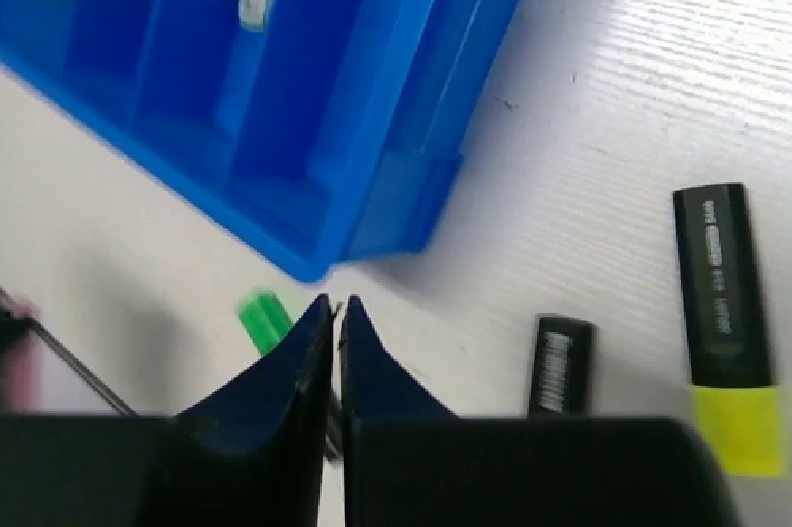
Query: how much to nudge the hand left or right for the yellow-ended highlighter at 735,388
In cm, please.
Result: right 13.8 centimeters
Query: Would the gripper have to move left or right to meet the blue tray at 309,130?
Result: left
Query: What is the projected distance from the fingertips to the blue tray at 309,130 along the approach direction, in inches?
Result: 6.7 inches
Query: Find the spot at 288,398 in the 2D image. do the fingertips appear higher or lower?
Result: higher
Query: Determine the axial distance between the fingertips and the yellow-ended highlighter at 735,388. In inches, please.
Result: 0.6 inches
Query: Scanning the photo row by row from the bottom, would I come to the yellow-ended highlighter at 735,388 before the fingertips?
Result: yes
